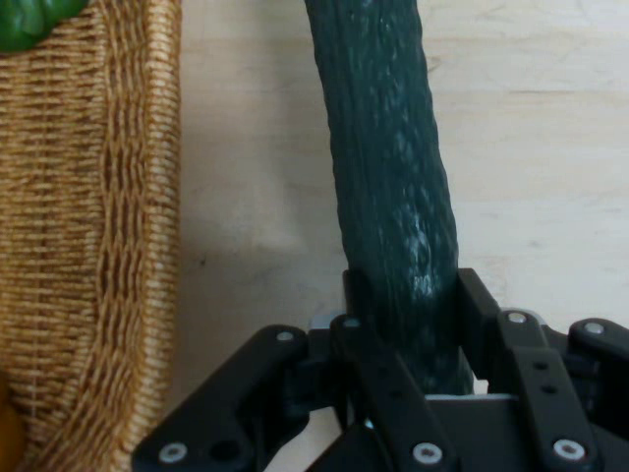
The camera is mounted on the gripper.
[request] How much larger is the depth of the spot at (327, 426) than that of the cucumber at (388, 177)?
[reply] 72mm farther.
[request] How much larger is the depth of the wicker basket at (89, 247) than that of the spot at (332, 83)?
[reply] 63mm farther.
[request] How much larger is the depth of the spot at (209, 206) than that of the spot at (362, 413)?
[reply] 147mm farther.
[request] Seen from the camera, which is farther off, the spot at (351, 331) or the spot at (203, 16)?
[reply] It would be the spot at (203, 16).
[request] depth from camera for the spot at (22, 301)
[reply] The depth is 247mm.
